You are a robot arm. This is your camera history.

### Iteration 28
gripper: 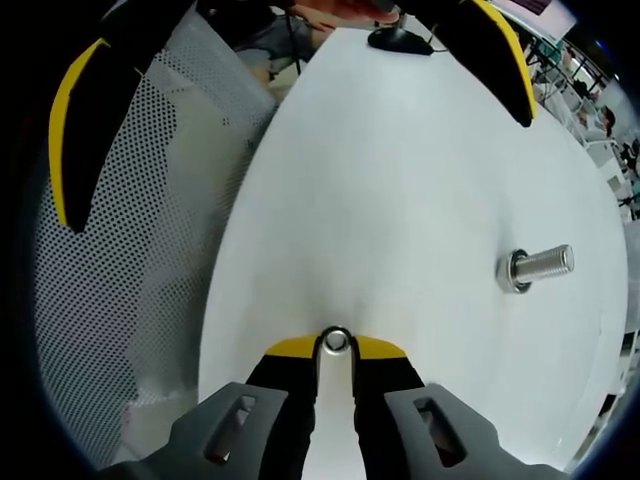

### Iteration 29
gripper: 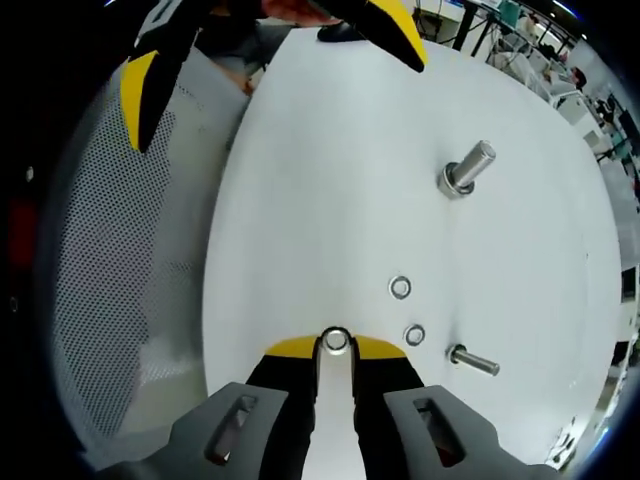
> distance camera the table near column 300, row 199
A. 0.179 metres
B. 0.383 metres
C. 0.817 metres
A
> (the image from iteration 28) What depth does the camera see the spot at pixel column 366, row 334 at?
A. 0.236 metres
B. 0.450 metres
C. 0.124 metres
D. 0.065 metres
C
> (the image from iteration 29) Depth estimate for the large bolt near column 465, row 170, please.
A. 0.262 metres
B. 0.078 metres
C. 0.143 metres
C
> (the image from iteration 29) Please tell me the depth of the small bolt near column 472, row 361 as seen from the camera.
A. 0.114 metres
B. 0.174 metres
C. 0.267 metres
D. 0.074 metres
A
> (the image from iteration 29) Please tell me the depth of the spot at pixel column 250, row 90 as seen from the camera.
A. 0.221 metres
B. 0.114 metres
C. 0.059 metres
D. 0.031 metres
A
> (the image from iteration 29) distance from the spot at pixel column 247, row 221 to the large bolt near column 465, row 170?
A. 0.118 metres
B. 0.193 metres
B
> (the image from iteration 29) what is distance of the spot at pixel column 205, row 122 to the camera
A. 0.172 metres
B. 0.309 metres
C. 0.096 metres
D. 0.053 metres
A
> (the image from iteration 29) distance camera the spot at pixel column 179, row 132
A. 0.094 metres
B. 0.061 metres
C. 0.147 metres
C
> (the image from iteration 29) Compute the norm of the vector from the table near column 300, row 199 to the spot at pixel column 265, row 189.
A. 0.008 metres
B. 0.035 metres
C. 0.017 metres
B
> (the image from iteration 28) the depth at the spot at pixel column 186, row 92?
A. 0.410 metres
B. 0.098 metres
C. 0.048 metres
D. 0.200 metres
B
